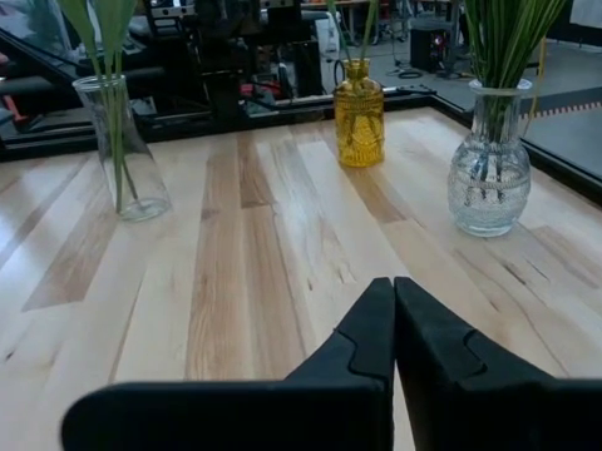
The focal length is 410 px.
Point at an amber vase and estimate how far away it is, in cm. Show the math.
Location: (358, 93)
Edges: (358, 60), (358, 165)
Size in pixels = 165 − 60 = 105 px
Physical size ≈ 13.2 cm
Depth = focal length × physical size / size in pixels = 410 × 13.2 / 105 = 51.5 cm
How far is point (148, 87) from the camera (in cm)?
95.3
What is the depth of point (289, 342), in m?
0.28
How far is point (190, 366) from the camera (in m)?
0.26
